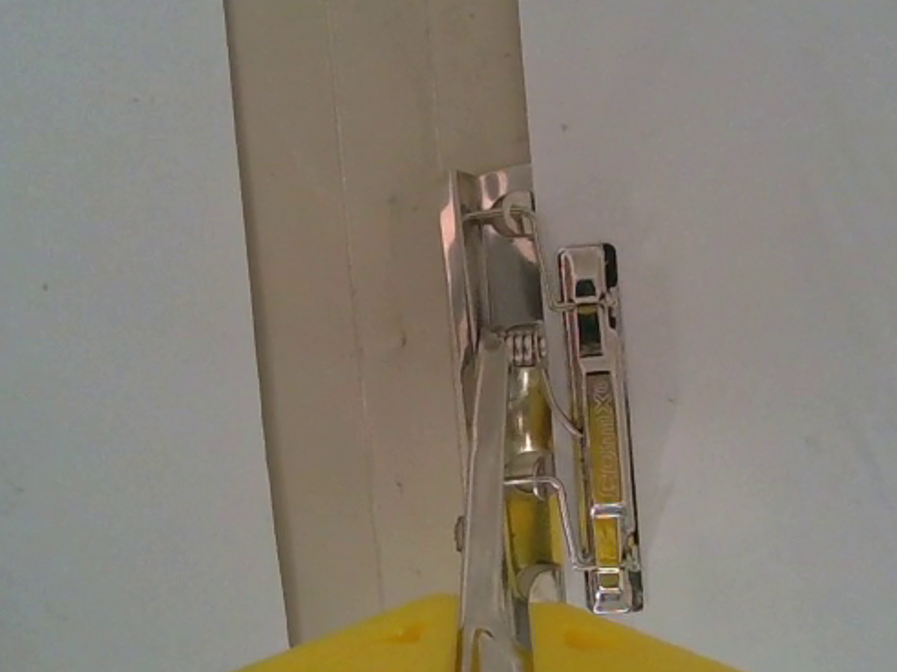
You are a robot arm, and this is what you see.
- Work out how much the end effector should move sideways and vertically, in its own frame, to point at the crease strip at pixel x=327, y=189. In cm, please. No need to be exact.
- left by 3 centimetres; up by 4 centimetres
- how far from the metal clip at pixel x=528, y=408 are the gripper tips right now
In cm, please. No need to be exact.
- 5 centimetres
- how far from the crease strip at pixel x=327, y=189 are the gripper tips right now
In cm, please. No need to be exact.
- 9 centimetres
